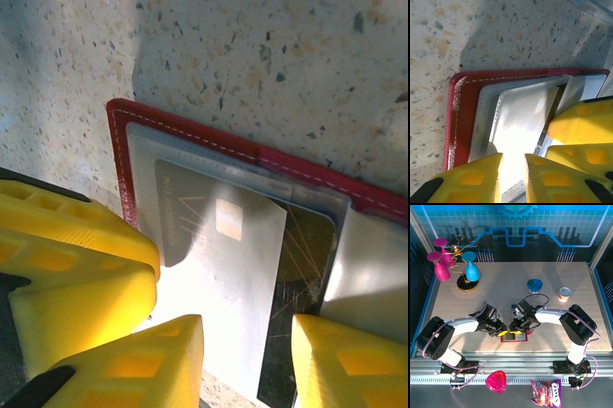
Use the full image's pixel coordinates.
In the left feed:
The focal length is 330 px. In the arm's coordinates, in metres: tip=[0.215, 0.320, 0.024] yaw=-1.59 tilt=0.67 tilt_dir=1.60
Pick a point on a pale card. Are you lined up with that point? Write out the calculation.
Pale card: at (224, 263)
Where the gripper would land if it went straight down: (266, 312)
Gap right in the picture ≈ -0.015 m
Gap up in the picture ≈ 0.012 m
Picture right, in the arm's axes = (cos(yaw), sin(yaw)) = (cos(-1.59), sin(-1.59)) = (-0.019, -1.000)
Picture up, in the arm's axes = (-sin(yaw), cos(yaw)) = (1.000, -0.019)
Move = gap right × picture right + gap up × picture up = -0.015 × (-0.019, -1.000) + 0.012 × (1.000, -0.019) = (0.012, 0.015) m
Goal = tip + move = (0.215, 0.320) + (0.012, 0.015) = (0.227, 0.335) m
Distance to move = √(0.012² + 0.015²) = 0.019 m
Lined up (within 0.02 m)? 0.019 < 0.02, so yes
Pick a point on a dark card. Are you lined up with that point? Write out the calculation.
Dark card: at (303, 247)
Where the gripper would land if it went straight down: (266, 312)
Gap right in the picture ≈ 0.010 m
Gap up in the picture ≈ 0.028 m
Picture right, in the arm's axes = (cos(yaw), sin(yaw)) = (cos(-1.59), sin(-1.59)) = (-0.019, -1.000)
Picture up, in the arm's axes = (-sin(yaw), cos(yaw)) = (1.000, -0.019)
Move = gap right × picture right + gap up × picture up = 0.010 × (-0.019, -1.000) + 0.028 × (1.000, -0.019) = (0.028, -0.011) m
Goal = tip + move = (0.215, 0.320) + (0.028, -0.011) = (0.243, 0.309) m
Distance to move = √(0.028² + (-0.011)²) = 0.030 m
Lined up (within 0.02 m)? 0.030 ≥ 0.02, so no
